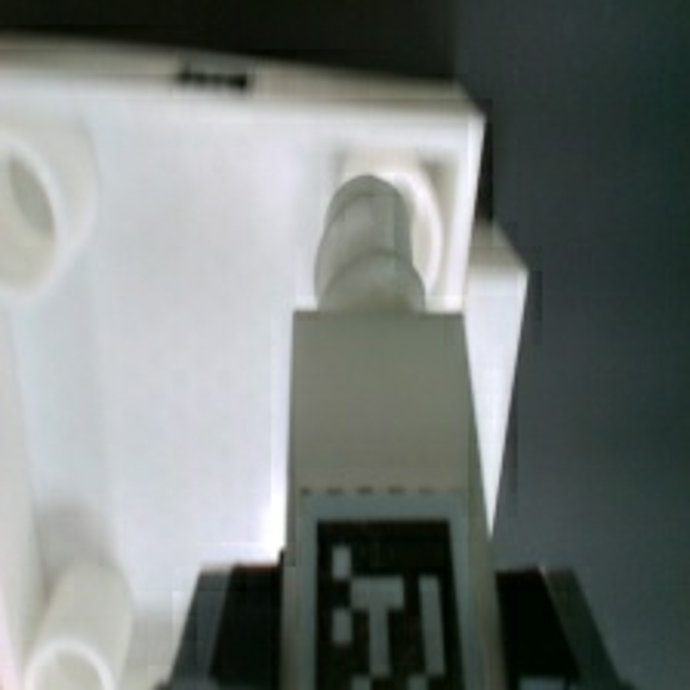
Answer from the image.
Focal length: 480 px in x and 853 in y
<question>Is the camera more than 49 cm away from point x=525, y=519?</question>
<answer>Nope.</answer>
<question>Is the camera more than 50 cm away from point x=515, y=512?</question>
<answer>Nope.</answer>
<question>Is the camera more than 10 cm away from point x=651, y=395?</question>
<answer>Yep.</answer>
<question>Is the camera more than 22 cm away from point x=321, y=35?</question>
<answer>Nope.</answer>
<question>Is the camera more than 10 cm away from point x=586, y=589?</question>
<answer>Yep.</answer>
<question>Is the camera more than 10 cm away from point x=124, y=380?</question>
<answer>Yep.</answer>
